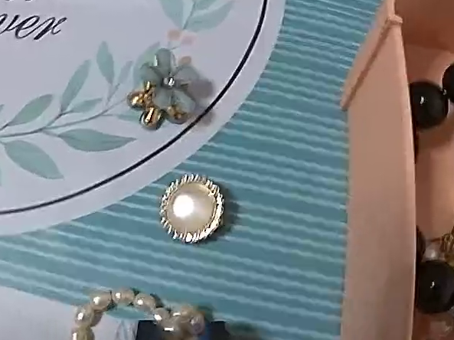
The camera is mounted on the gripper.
> If the robot picked up the pink box @ column 375, row 235, which horizontal direction would it need to carry it to reach the pearl brooch @ column 193, row 210?
left
> Given a maximum jaw aperture of 4 cm, is the pearl brooch @ column 193, row 210 narrow enough to be grasped between the jaws? Return a boolean.
true
> in the image, relative to the flower brooch @ column 166, row 95, is the pink box @ column 375, row 235 left or right?
right
> If the pearl brooch @ column 193, row 210 were slid to the flower brooch @ column 166, row 95, which way would it move in the image, down or up?
up
> quick one: in the image, would the pink box @ column 375, row 235 go down or up to get to the flower brooch @ column 166, row 95?
up
